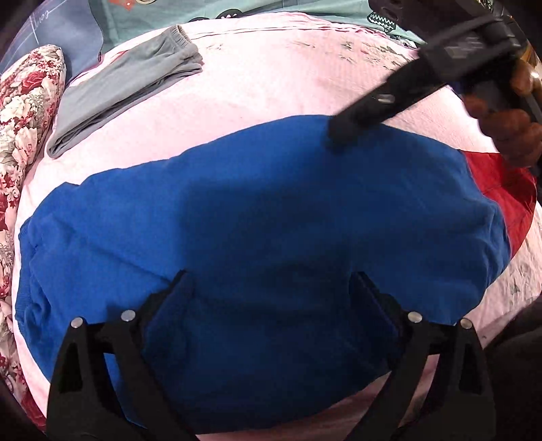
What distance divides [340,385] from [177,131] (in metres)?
0.234

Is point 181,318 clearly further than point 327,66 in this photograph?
No

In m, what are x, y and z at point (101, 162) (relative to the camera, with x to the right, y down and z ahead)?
(-0.175, -0.056, 0.158)

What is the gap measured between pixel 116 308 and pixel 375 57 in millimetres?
542

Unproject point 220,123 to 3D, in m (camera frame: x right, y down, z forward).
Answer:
(-0.048, -0.088, 0.181)

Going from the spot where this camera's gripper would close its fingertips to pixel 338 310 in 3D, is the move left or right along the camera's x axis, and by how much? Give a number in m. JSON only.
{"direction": "right", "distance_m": 0.036}

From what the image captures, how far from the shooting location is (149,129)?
178 millimetres

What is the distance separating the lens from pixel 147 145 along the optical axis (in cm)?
16.8

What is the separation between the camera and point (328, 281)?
0.102m

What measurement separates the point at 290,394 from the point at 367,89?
33.6 centimetres

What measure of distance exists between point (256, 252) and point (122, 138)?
0.197 meters

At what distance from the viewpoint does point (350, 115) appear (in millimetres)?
106

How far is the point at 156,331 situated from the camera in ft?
0.214

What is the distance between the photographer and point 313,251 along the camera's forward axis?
0.106 meters

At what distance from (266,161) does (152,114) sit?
17.2 centimetres

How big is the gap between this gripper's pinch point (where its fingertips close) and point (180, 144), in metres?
0.135

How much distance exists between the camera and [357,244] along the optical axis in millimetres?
108

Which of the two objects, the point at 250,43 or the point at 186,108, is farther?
the point at 250,43

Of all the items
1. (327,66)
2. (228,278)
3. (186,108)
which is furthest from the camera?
(327,66)

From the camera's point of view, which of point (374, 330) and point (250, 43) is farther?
point (250, 43)

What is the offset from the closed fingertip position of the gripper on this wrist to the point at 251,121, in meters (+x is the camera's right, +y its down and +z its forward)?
(-0.018, -0.125, 0.053)

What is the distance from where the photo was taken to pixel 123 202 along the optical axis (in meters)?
0.109

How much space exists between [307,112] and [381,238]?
0.490 ft

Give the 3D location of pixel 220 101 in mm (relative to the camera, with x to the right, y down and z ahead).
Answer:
(-55, -124, 198)

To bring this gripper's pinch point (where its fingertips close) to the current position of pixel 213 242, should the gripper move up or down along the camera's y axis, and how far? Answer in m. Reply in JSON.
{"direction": "up", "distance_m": 0.022}

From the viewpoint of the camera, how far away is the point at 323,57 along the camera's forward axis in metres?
0.271

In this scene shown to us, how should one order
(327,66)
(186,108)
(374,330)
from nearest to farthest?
1. (374,330)
2. (186,108)
3. (327,66)
